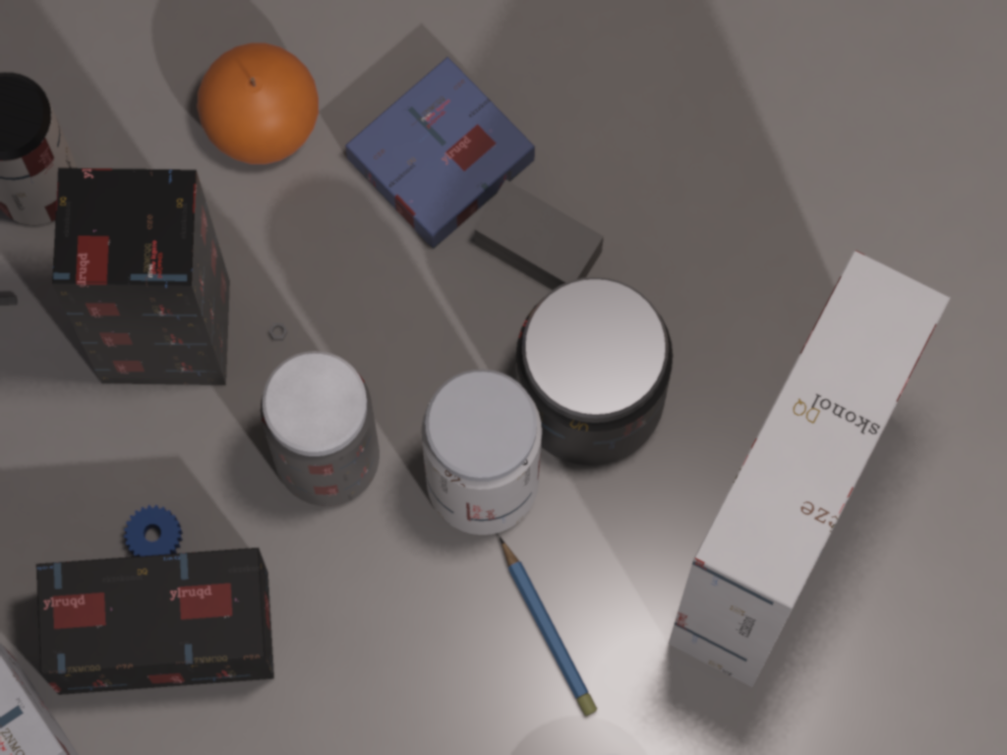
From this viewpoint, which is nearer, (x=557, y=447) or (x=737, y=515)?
(x=737, y=515)

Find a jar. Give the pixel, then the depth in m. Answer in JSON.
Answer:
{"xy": [321, 428], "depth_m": 1.760}

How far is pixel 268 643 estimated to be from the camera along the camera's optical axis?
183.9 cm

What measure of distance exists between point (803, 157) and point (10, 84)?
1.581 ft

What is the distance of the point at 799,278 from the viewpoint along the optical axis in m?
1.928

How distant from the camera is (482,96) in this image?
1.926 meters

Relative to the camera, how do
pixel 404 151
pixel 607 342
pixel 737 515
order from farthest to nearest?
pixel 404 151
pixel 607 342
pixel 737 515

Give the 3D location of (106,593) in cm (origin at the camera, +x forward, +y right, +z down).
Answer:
(180.2, -22.3, 12.2)

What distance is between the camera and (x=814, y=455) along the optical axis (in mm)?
1631

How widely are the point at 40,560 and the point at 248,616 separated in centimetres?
15.8

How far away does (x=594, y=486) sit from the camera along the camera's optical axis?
189.6 centimetres

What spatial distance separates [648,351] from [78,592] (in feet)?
1.144

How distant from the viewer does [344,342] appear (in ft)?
6.293

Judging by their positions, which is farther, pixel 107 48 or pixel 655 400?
pixel 107 48

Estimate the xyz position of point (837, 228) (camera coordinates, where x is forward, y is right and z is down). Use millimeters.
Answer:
(1936, 202, -90)

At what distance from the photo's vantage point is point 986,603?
1.879m

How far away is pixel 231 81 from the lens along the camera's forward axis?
1.890 meters

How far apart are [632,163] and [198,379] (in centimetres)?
29.5
